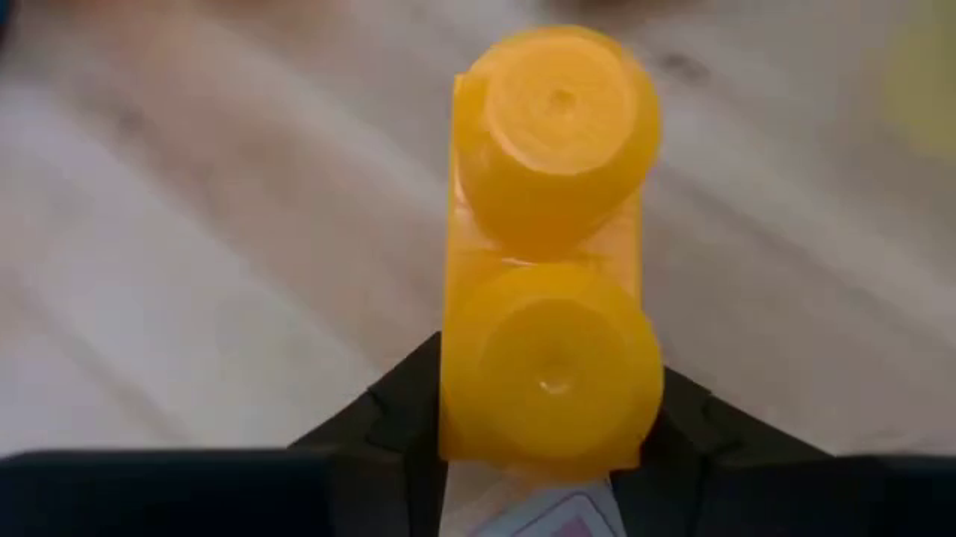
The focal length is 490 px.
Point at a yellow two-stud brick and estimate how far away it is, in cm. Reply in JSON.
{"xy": [551, 269], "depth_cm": 6.8}
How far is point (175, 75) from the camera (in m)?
0.130
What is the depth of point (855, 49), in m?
0.111
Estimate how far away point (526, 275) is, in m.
0.068
